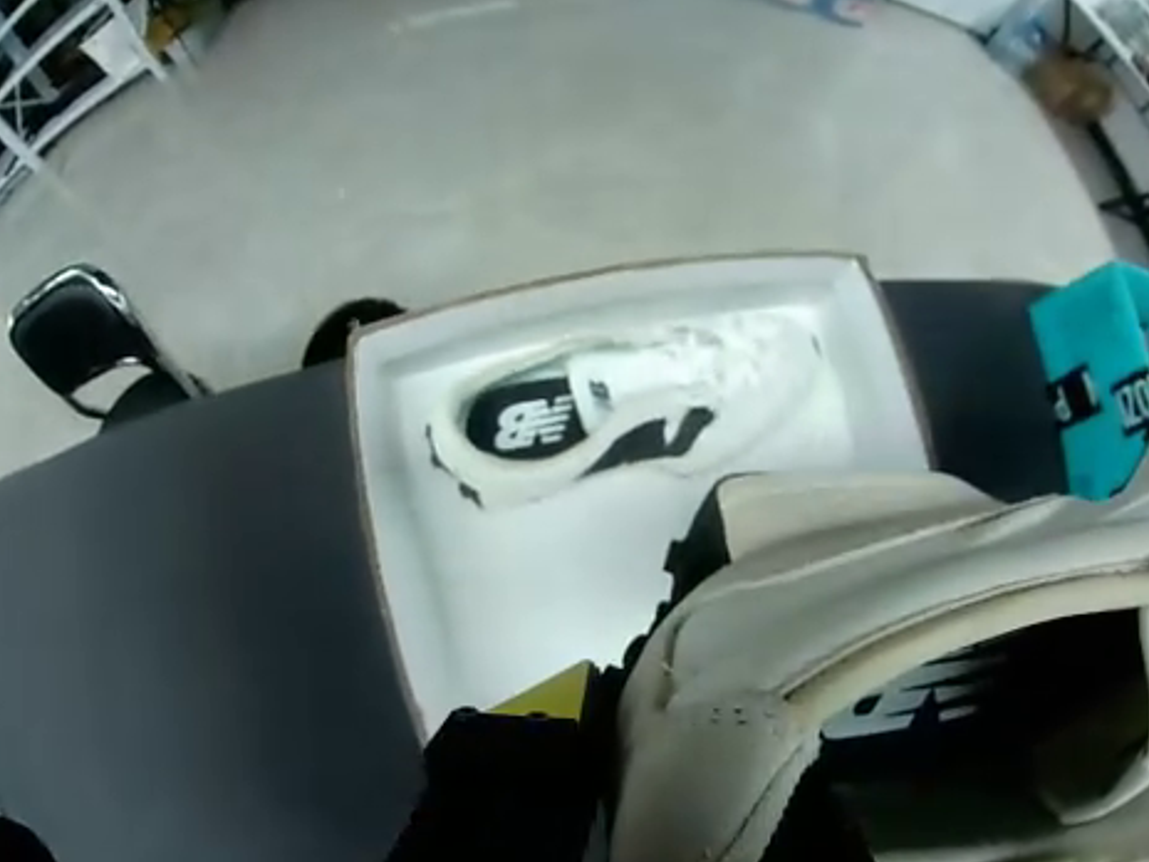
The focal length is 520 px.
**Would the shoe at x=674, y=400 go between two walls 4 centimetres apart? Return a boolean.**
False

